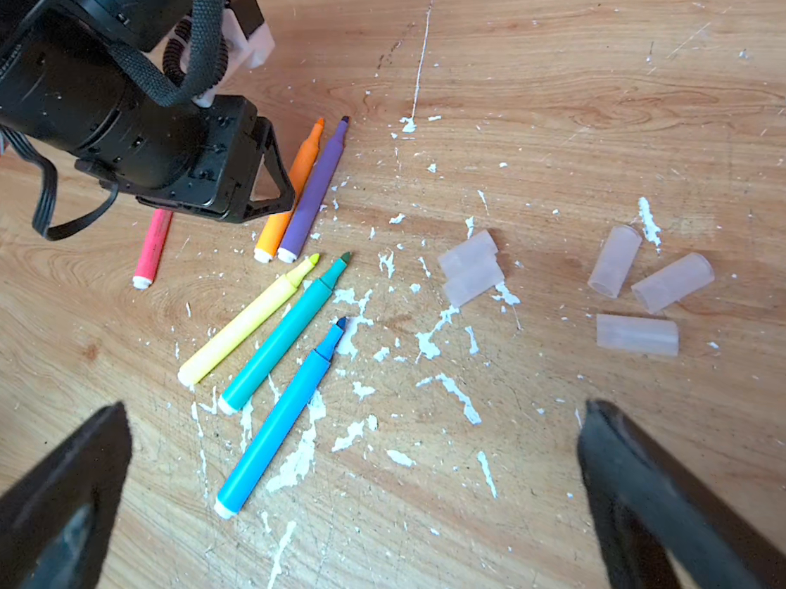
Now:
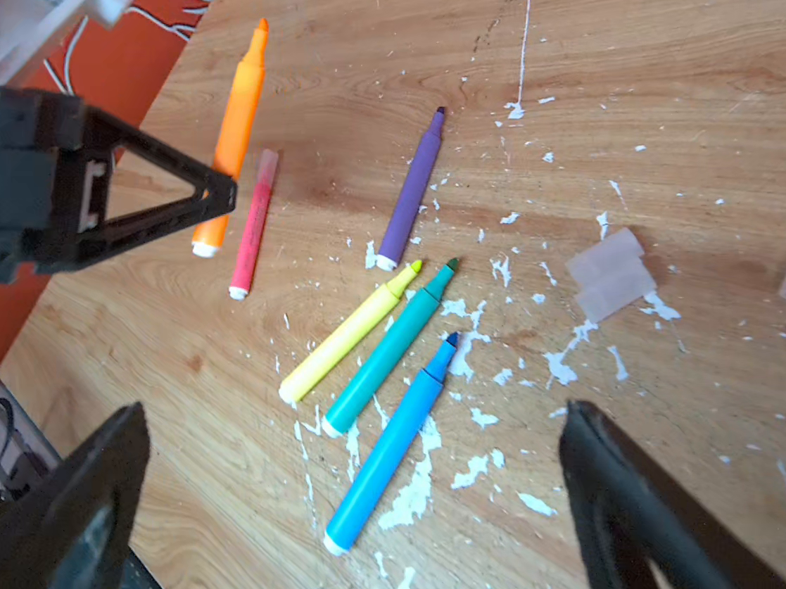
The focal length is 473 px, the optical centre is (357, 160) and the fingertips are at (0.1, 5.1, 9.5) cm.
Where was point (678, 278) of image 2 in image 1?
[521, 271]
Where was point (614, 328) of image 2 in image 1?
[471, 312]
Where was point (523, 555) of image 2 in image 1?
[387, 500]
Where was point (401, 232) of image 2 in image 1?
[303, 228]
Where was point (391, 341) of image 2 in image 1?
[287, 326]
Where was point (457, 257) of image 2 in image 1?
[350, 251]
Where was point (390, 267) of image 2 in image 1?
[291, 260]
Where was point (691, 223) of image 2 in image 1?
[534, 228]
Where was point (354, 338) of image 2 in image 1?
[253, 324]
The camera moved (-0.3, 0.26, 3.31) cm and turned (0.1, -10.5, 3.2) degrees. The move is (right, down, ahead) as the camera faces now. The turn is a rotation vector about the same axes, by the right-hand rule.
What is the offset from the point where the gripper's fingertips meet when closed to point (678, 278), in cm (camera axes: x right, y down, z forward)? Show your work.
Same point in image 1: (521, 271)
Lens distortion: small
Corrected for the turn = (521, 271) rotated by (-0.1, 10.5, -3.2) degrees = (633, 269)
Parallax in x = 633 - 678 = -45 px
Pixels from centre = 633 - 357 = 276 px
Depth = (focal length * move right - pixels from centre * move ahead) / parallax = (473 * (-0.3) - 276 * 3.31) / (-45) = (-141.9 - 913.56) / (-45) = -1055.46 / (-45) = 23.5 cm
Right of the camera: about 15.9 cm
Down from the camera: about 5.5 cm
Offset = (right, down, depth) - fingertips = (15.9, 5.5, 23.5) - (0.1, 5.1, 9.5) = (15.8, 0.4, 14.0) cm
Between the fingers? no
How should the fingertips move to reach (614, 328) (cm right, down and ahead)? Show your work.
Same point in image 1: (471, 312)
Lens distortion: small
Corrected for the turn = (471, 312) rotated by (-0.1, 10.5, -3.2) degrees = (577, 313)
Parallax in x = 577 - 614 = -37 px
Pixels from centre = 577 - 357 = 220 px
Depth = (focal length * move right - pixels from centre * move ahead) / parallax = (473 * (-0.3) - 220 * 3.31) / (-37) = (-141.9 - 728.2) / (-37) = -870.1 / (-37) = 23.5 cm
Right of the camera: about 12.8 cm
Down from the camera: about 7.8 cm
Offset = (right, down, depth) - fingertips = (12.8, 7.8, 23.5) - (0.1, 5.1, 9.5) = (12.7, 2.7, 14.0) cm
Between the fingers? no
